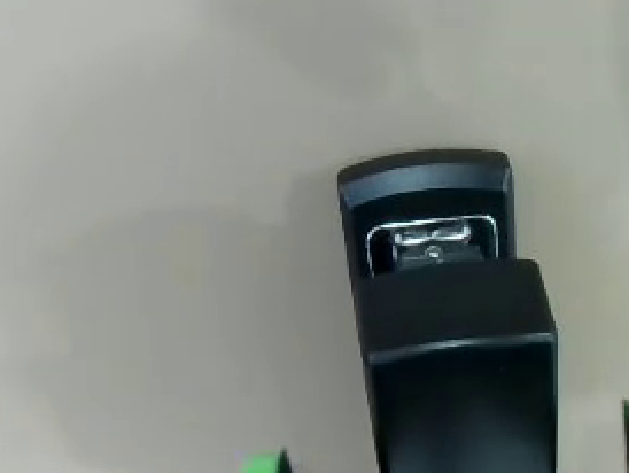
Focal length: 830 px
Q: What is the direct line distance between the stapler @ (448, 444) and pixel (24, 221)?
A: approximately 8.1 centimetres
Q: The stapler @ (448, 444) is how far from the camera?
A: approximately 12.0 centimetres
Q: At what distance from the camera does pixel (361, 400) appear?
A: approximately 16.0 centimetres
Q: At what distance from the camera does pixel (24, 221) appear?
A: approximately 14.0 centimetres
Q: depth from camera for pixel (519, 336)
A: approximately 11.4 centimetres
